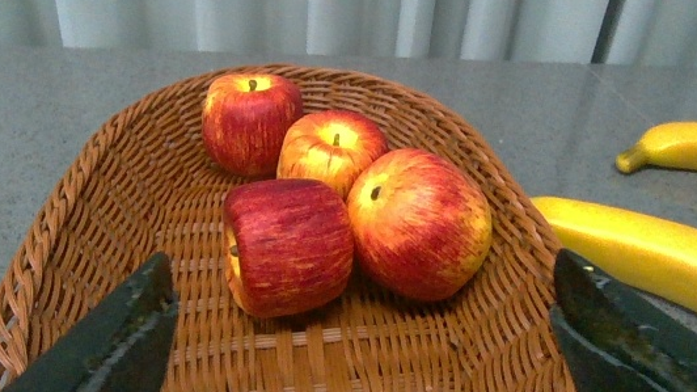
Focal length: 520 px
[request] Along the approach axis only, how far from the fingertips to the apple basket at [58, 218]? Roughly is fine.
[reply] approximately 0.12 meters
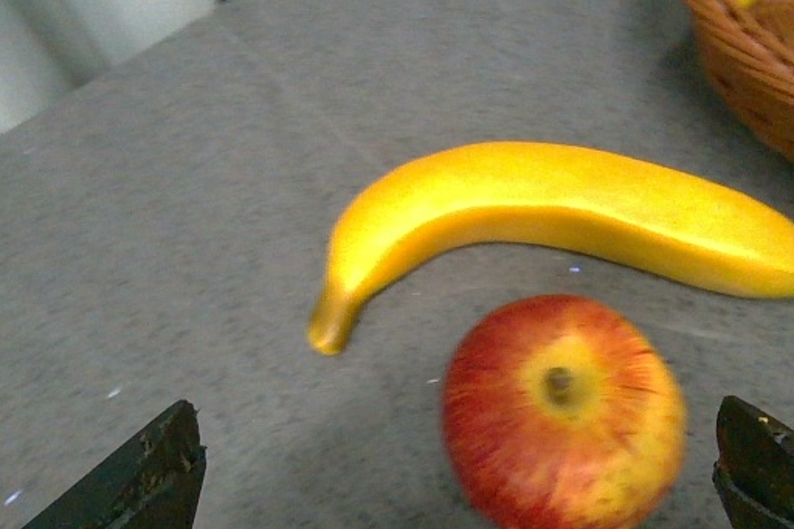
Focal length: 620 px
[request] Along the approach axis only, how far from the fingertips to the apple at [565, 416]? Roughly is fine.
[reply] approximately 0.04 meters
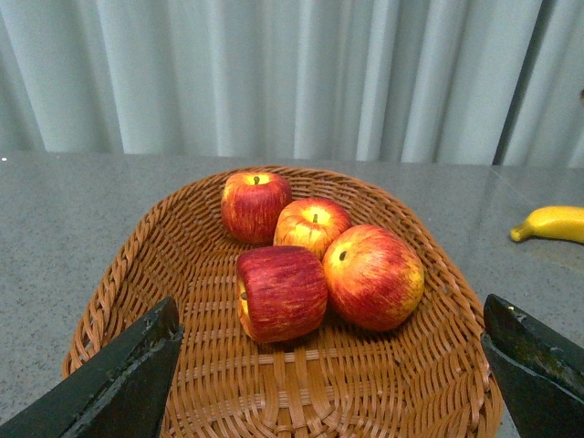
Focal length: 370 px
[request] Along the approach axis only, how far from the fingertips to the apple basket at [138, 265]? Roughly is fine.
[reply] approximately 0.14 meters
